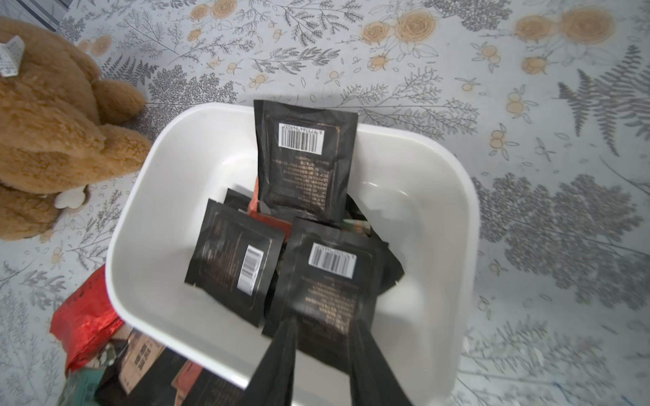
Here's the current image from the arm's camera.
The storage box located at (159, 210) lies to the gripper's left.
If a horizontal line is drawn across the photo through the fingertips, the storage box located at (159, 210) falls above it.
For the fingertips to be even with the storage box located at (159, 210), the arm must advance 111mm.
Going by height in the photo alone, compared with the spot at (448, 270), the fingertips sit lower.
